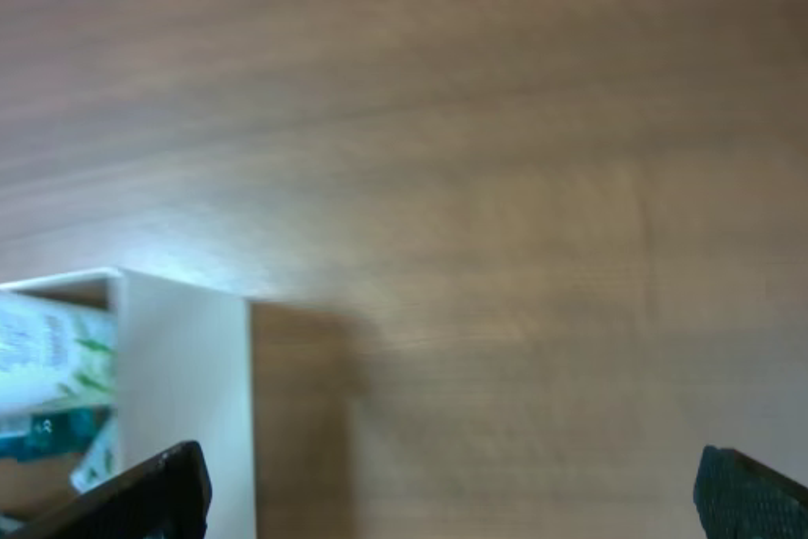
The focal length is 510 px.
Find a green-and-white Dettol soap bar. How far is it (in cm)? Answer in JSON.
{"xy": [41, 340], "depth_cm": 22.1}
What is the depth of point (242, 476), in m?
0.29
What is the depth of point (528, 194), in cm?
30.4
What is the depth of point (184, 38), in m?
0.36
